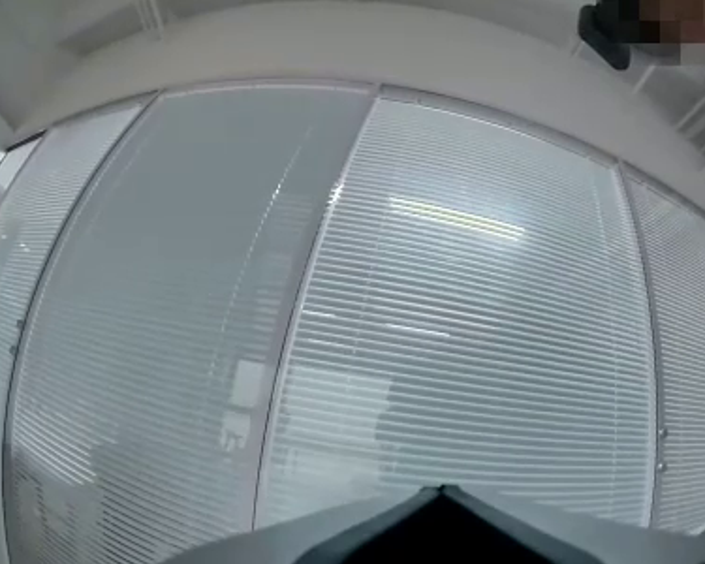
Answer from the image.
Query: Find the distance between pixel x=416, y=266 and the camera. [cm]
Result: 68.9
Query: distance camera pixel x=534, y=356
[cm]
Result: 55.8
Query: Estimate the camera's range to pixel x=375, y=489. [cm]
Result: 47.5
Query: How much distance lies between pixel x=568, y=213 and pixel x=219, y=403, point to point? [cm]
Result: 110.0
